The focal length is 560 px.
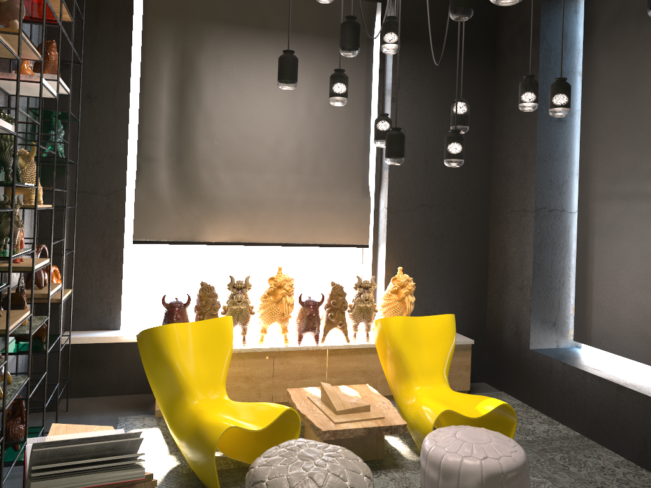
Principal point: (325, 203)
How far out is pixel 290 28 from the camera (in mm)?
5246

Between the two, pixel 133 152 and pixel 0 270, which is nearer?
pixel 0 270

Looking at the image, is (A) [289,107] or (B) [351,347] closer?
(B) [351,347]

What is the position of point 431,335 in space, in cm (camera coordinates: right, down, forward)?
(80, 100, 425)

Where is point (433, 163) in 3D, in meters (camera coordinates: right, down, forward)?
(1.05, -0.38, 5.42)

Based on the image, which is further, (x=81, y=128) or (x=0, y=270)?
(x=81, y=128)

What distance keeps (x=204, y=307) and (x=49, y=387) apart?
1369mm

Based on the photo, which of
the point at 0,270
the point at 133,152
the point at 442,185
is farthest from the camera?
the point at 442,185

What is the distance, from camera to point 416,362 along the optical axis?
4.12 m

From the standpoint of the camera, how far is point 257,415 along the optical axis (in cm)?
345

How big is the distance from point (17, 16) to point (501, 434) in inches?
136

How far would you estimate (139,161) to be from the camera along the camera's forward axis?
16.0 feet

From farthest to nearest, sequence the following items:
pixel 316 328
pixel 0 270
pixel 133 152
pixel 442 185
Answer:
1. pixel 442 185
2. pixel 133 152
3. pixel 316 328
4. pixel 0 270

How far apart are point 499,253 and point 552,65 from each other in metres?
1.79

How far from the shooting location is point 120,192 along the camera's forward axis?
481cm

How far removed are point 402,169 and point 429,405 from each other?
235 cm

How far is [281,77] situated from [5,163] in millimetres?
1557

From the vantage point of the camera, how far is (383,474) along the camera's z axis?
3.53 m

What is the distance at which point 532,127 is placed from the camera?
16.5ft

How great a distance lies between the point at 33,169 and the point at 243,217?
2.19 m

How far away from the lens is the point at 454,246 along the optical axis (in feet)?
18.0

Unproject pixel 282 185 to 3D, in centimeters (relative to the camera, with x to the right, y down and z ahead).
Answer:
(-40, -16, 522)

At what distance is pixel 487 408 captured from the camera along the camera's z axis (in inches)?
145
